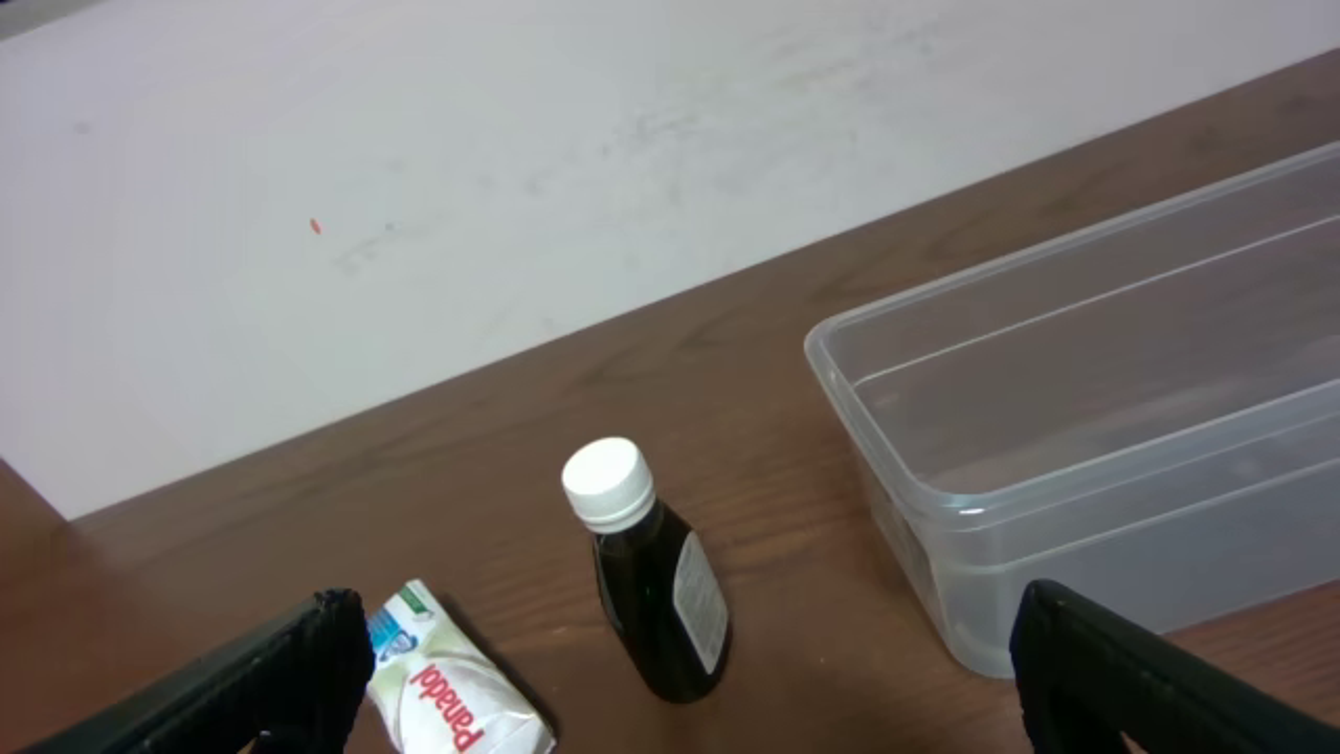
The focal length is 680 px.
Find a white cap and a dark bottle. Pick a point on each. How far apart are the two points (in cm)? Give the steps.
White cap: at (608, 474), depth ~ 23.7 cm
Dark bottle: at (662, 600), depth ~ 25.2 cm
Offset across the image ~ 5.2 cm
Depth offset = 25.2 - 23.7 = 1.5 cm
Total distance = sqrt(offset across the image**2 + depth offset**2) = sqrt(5.2**2 + 1.5**2) = 5.4 cm
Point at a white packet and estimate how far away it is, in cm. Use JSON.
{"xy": [453, 708], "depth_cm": 27.4}
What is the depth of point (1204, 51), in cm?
58.8
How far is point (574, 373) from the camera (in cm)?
55.7
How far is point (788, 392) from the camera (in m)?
0.443
